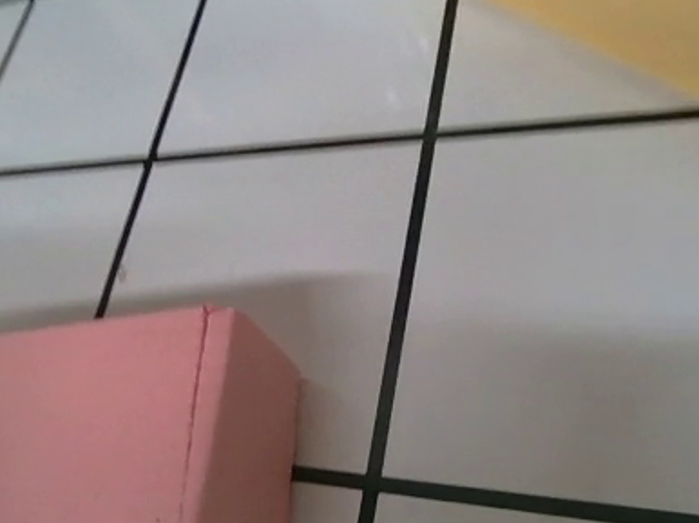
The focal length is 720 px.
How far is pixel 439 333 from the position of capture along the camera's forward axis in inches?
7.07

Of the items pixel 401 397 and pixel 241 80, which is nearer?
pixel 401 397

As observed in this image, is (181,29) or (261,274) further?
(181,29)

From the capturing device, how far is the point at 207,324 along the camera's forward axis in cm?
15.4

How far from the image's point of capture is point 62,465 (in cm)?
15.0

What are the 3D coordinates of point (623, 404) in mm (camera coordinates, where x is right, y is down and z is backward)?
(60, 31, -156)

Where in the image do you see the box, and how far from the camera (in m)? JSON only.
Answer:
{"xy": [11, 446], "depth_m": 0.157}

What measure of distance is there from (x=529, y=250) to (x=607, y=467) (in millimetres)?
57

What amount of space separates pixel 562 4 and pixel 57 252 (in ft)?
0.577

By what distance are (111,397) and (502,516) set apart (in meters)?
0.090

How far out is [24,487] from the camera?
151mm

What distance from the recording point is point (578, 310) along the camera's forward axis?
0.170 metres

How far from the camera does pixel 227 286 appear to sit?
21.0 cm

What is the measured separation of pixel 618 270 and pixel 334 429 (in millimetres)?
78

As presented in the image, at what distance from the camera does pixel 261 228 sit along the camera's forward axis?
0.709ft

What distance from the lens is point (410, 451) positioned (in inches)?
6.59

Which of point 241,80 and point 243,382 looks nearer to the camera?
point 243,382

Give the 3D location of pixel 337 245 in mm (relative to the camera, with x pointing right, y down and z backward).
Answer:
(-3, -4, -203)
